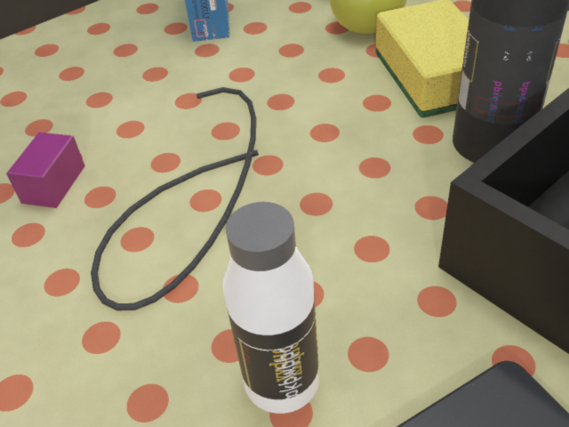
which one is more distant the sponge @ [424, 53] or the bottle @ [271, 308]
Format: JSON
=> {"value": "sponge"}
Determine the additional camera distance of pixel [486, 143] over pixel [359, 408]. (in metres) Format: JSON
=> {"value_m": 0.115}
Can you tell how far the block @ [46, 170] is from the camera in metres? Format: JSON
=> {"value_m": 0.471}
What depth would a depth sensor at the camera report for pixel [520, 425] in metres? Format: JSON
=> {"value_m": 0.338}
